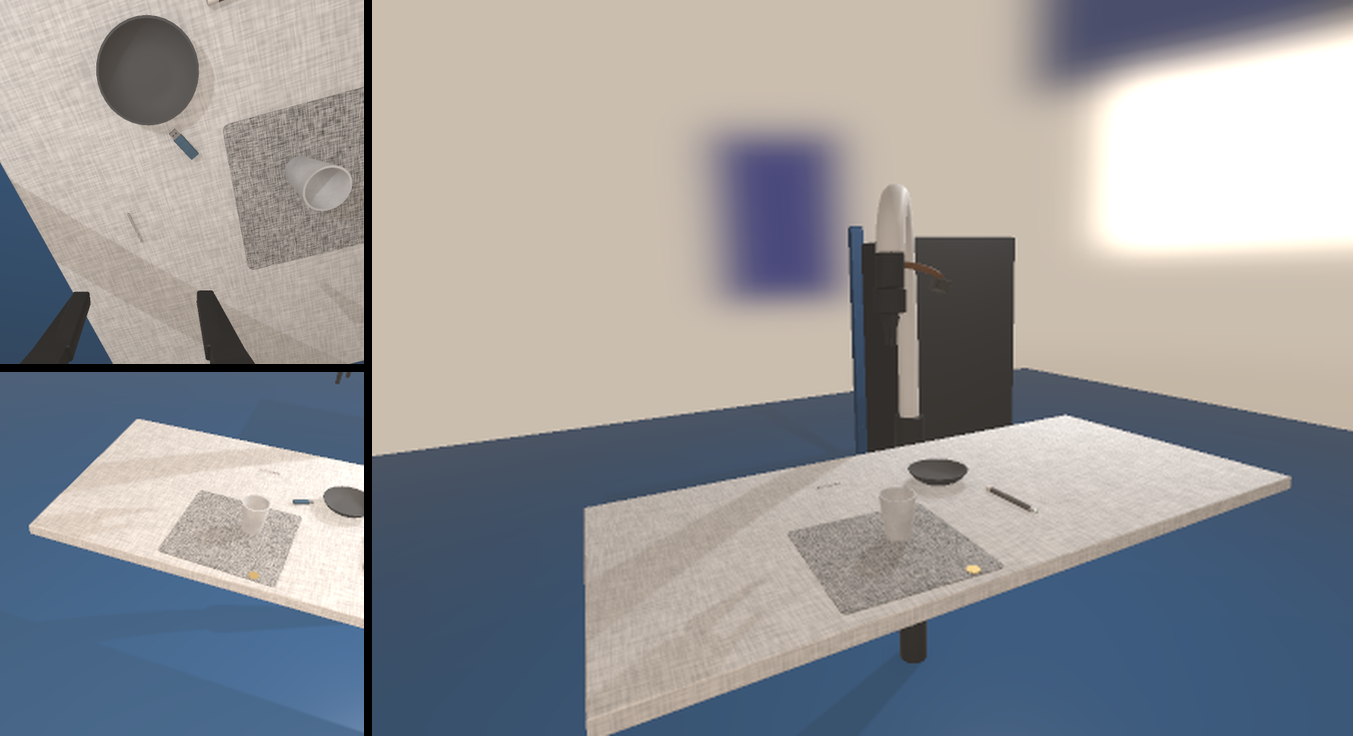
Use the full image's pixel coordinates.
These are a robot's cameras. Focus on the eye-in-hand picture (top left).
Question: Pick the farther one: pixel (199, 267) or the plug near (183, 144).
Answer: pixel (199, 267)

Question: Which of the two, the bowl near (147, 69) or the cup near (321, 185), is further from the camera?
Answer: the cup

Question: Tell which is farther away: pixel (95, 37) or pixel (128, 164).
Answer: pixel (128, 164)

Question: Tell me the distance between the camera and pixel (299, 125). Measure in cm.
Answer: approximately 43.3 centimetres

